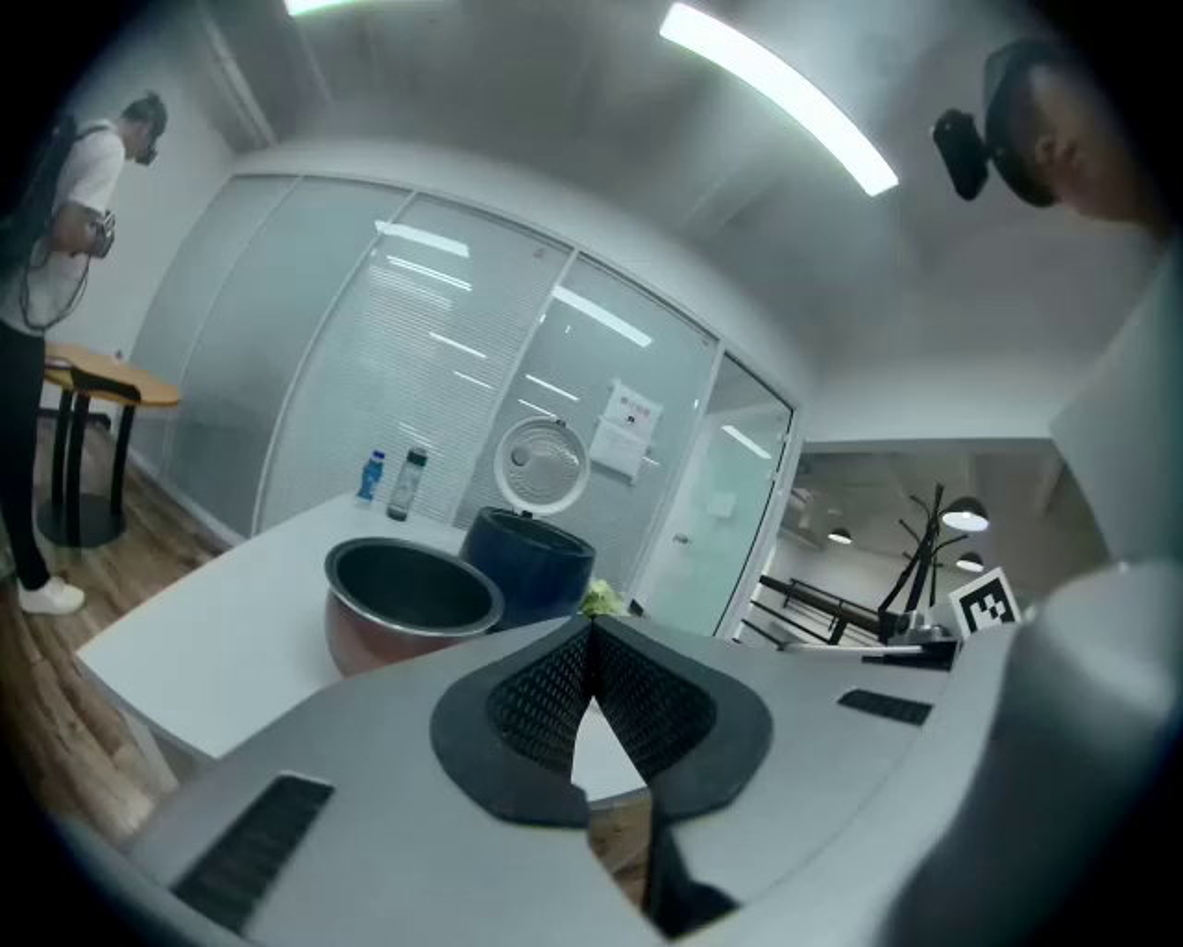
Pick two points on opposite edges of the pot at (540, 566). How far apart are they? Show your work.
Actual size ≈ 25.1 cm
Edge pixels: (461, 554), (583, 598)
Apparent size = √((583 - 461)² + (598 - 554)²) = 130 px
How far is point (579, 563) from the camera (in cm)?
51.4
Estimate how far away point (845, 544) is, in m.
4.08
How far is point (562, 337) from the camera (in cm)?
142.8
